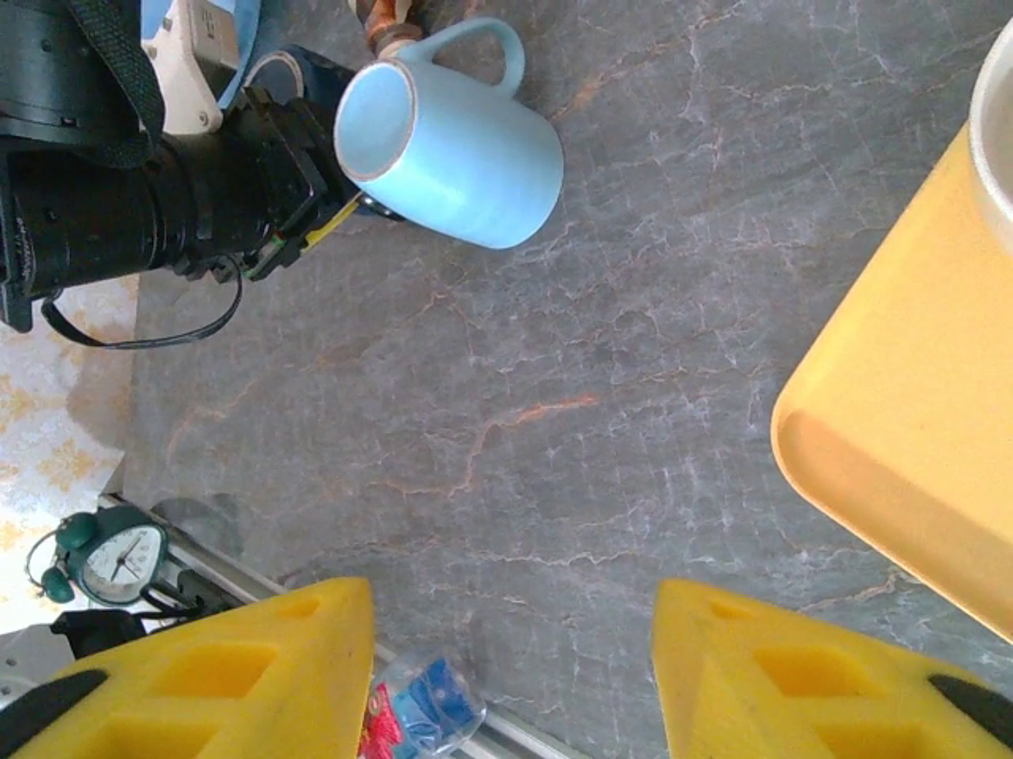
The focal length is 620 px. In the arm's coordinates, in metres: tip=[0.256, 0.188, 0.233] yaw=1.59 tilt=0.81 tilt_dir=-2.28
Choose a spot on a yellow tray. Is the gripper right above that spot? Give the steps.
Yellow tray: pixel (891, 427)
Spot straight below the gripper: (821, 477)
Offset right in the picture ≈ 0.026 m
Offset up in the picture ≈ 0.021 m
Picture right, in the arm's axes = (cos(yaw), sin(yaw)) = (cos(1.59), sin(1.59)) = (-0.019, 1.000)
Picture up, in the arm's axes = (-sin(yaw), cos(yaw)) = (-1.000, -0.019)
Move = offset right × picture right + offset up × picture up = 0.026 × (-0.019, 1.000) + 0.021 × (-1.000, -0.019) = (-0.021, 0.026) m
Target = tip + move = (0.256, 0.188) + (-0.021, 0.026) = (0.235, 0.214) m
Length of the move = √((-0.021)² + 0.026²) = 0.033 m
Lined up (within 0.02 m)? 0.033 ≥ 0.02, so no
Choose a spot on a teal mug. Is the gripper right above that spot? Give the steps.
Teal mug: pixel (437, 143)
Spot straight below the gripper: (821, 477)
Offset right in the picture ≈ -0.137 m
Offset up in the picture ≈ 0.151 m
Picture right, in the arm's axes = (cos(yaw), sin(yaw)) = (cos(1.59), sin(1.59)) = (-0.019, 1.000)
Picture up, in the arm's axes = (-sin(yaw), cos(yaw)) = (-1.000, -0.019)
Move = offset right × picture right + offset up × picture up = -0.137 × (-0.019, 1.000) + 0.151 × (-1.000, -0.019) = (-0.148, -0.140) m
Target = tip + move = (0.256, 0.188) + (-0.148, -0.140) = (0.108, 0.048) m
Length of the move = √((-0.148)² + (-0.140)²) = 0.204 m
Lined up (within 0.02 m)? 0.204 ≥ 0.02, so no
